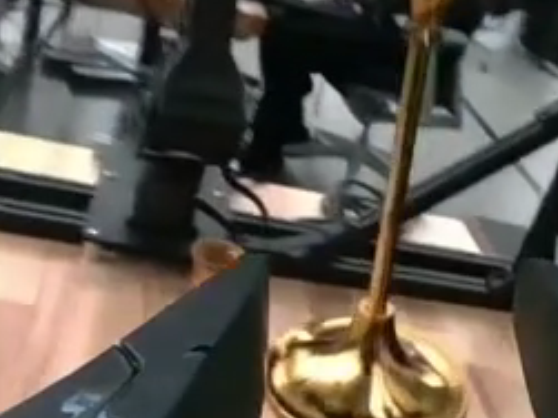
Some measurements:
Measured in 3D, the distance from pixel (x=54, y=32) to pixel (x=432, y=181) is 2515 millimeters.
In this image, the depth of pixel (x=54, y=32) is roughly 2862 millimeters.
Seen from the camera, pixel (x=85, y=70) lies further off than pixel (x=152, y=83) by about 2056 millimeters.
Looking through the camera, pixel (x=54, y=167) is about 743 millimeters away.
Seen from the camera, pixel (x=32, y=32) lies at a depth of 2687 millimeters.
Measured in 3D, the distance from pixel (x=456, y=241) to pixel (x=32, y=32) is 2275 millimeters.
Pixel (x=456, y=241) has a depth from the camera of 826 millimeters.
